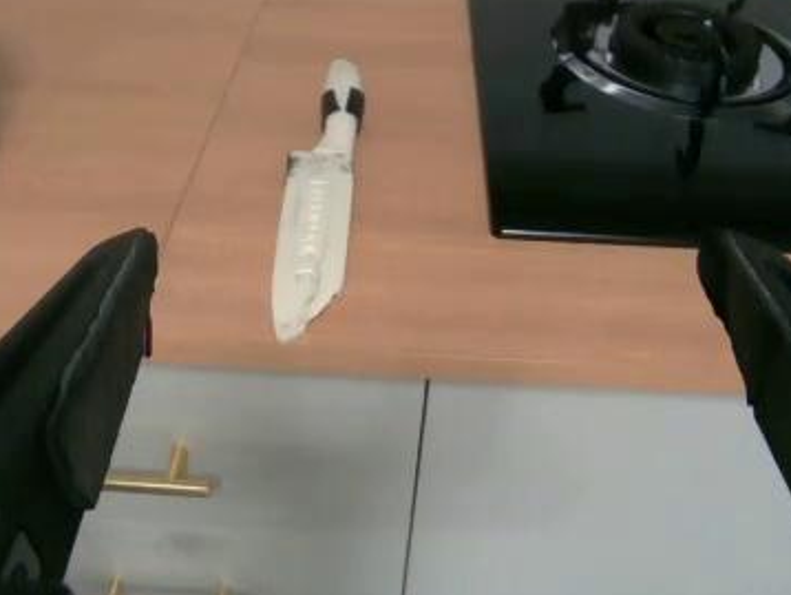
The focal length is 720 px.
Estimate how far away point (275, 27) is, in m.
0.548
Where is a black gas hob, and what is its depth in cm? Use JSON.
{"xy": [736, 89], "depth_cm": 52.0}
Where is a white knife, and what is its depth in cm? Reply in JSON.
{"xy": [314, 206], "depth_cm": 39.4}
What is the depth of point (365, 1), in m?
0.580
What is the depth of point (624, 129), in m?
0.477
